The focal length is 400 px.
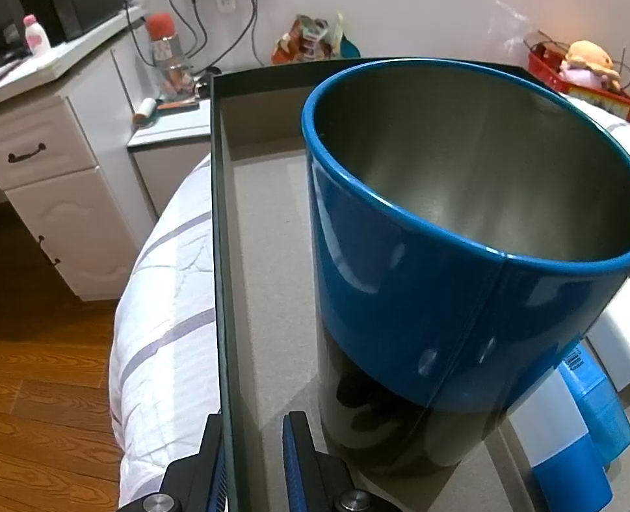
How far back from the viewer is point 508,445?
0.12m

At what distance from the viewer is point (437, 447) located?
9.7cm

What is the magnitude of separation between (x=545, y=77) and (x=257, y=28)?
0.83 meters

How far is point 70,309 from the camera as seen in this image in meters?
1.06

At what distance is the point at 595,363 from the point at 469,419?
97 millimetres

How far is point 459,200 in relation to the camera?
0.11m

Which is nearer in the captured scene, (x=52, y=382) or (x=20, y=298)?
(x=52, y=382)

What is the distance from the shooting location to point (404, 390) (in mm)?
76

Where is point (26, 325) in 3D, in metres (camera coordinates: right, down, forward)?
(-0.914, 0.193, 1.028)

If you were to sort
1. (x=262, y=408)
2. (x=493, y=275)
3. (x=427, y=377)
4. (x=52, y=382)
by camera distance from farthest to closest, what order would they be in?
(x=52, y=382) > (x=262, y=408) > (x=427, y=377) > (x=493, y=275)

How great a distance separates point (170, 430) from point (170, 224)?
0.13m

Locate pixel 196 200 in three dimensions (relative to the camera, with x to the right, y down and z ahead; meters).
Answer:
(-0.071, -0.035, 0.235)

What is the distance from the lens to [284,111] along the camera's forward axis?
253 millimetres

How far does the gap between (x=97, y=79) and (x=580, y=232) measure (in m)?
0.94

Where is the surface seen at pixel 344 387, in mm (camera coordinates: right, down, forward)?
(8, 32, 95)

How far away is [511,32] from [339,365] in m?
1.27

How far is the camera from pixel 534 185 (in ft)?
0.30

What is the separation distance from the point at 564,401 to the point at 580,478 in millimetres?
31

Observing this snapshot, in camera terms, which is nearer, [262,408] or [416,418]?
[416,418]

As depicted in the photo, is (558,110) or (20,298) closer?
(558,110)

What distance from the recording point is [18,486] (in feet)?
2.21

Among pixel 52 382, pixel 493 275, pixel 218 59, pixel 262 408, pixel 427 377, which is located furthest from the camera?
pixel 218 59

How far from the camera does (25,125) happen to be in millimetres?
643
